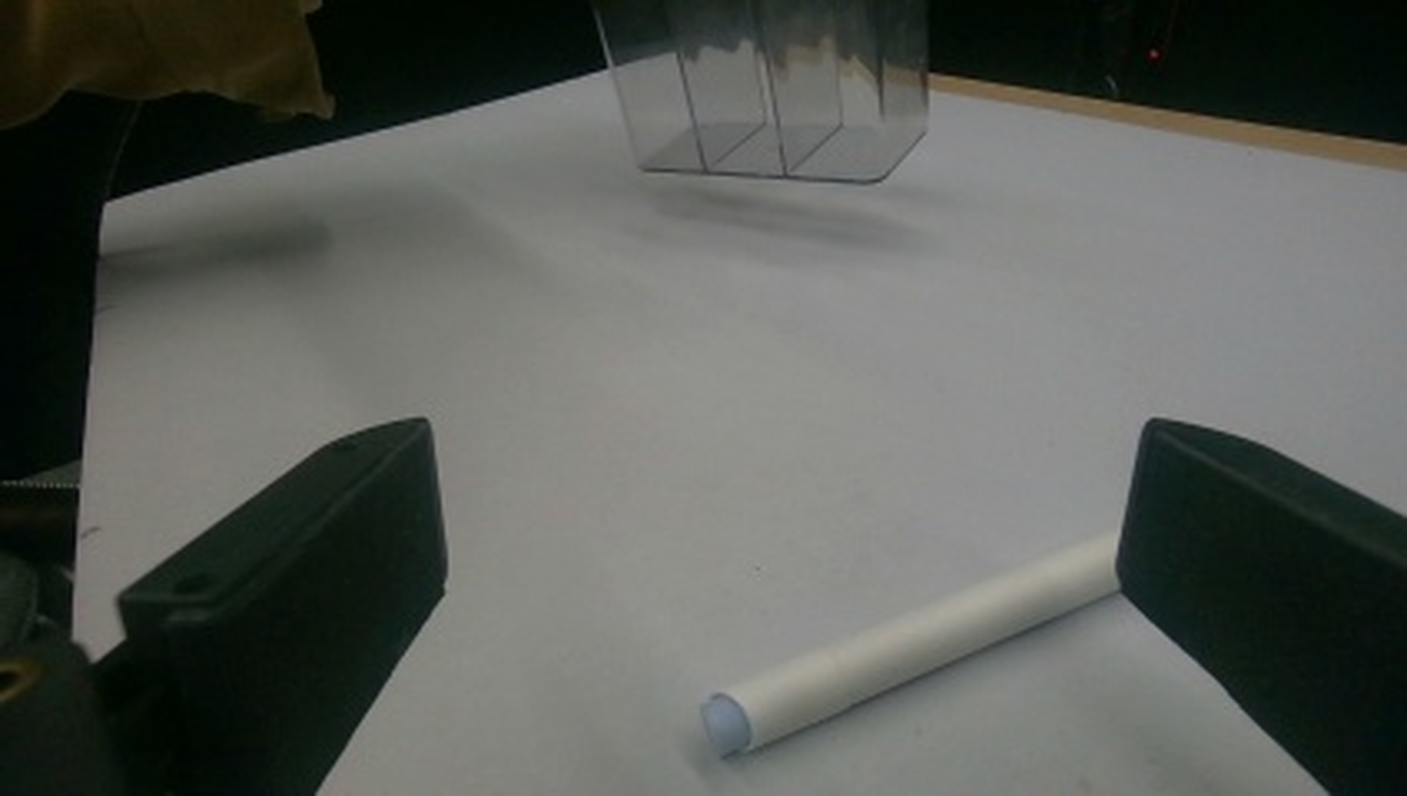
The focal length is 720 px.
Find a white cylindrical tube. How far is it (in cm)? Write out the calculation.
Pixel: (920, 645)
Opposite edges: (904, 619), (926, 671)
Apparent span = sqrt((926 - 904)^2 + (671 - 619)^2) = 56 px
Actual span ≈ 1.1 cm
Distance = focal length * actual span / apparent span = 720 * 1.1 / 56 = 14.1 cm
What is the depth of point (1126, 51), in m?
1.77
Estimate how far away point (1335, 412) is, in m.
0.20
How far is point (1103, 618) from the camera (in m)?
0.16
